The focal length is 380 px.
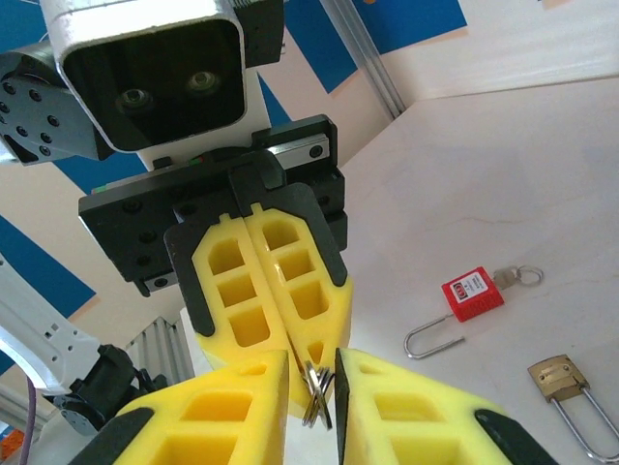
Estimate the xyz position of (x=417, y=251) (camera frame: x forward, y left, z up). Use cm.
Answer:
(48.3, -13.9, -2.4)

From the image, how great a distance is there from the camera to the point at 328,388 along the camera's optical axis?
10.8 centimetres

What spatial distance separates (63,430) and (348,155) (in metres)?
0.785

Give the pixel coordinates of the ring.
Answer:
(317, 392)

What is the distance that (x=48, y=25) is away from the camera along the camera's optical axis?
0.272 ft

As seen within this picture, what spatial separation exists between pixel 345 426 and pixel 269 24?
0.100m

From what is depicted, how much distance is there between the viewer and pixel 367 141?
92.8 centimetres

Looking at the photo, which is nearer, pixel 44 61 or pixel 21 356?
pixel 44 61

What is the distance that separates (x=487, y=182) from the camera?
50.2cm

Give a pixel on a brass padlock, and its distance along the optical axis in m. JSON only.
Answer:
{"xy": [556, 378], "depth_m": 0.269}

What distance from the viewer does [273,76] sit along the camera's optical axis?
2.621ft

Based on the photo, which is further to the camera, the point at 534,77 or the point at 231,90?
the point at 534,77

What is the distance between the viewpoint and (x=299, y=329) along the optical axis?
0.368ft

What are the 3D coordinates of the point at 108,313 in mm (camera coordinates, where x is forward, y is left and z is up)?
(757, 399, -162)

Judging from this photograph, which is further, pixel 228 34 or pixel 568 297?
pixel 568 297

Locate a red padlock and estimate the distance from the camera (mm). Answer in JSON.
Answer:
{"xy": [472, 294], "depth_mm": 358}

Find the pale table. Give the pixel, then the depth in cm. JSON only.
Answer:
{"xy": [503, 165], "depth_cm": 51.1}

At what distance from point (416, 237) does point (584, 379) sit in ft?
0.870

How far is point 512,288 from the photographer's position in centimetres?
36.1

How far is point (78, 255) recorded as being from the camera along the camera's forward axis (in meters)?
0.709

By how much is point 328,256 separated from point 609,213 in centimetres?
36.9
